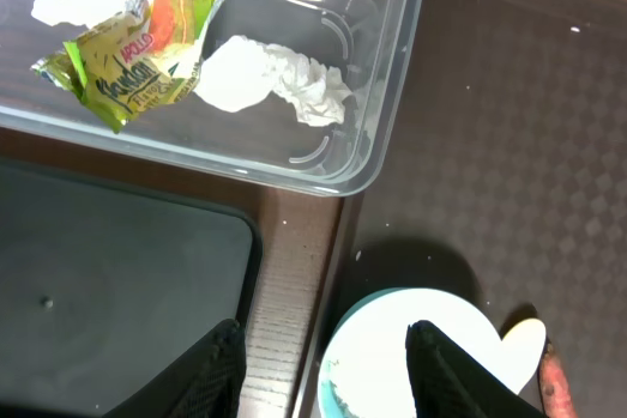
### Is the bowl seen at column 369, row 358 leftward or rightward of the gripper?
Right.

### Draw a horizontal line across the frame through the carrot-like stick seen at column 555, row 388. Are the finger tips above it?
Yes.

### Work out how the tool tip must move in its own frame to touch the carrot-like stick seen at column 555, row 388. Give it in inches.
6.8 in right, 6.9 in down, 4.9 in forward.

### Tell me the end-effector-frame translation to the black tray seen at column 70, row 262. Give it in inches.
6.7 in left, 3.1 in down, 5.7 in forward.

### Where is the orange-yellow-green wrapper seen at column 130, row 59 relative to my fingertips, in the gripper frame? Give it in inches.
4.2 in left, 2.0 in up, 6.2 in forward.

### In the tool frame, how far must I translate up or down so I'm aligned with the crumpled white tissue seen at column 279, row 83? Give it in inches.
1.3 in up.

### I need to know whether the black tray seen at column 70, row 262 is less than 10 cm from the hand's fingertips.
No.

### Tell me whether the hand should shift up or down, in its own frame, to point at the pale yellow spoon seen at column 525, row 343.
Down.

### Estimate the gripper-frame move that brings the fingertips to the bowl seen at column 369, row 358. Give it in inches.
1.3 in right, 5.7 in down, 5.0 in forward.

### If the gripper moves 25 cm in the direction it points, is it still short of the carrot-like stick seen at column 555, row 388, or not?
No.

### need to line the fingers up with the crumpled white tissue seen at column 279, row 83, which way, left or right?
Left.

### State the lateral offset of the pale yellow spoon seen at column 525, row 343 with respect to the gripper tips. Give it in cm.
15.2 cm right.

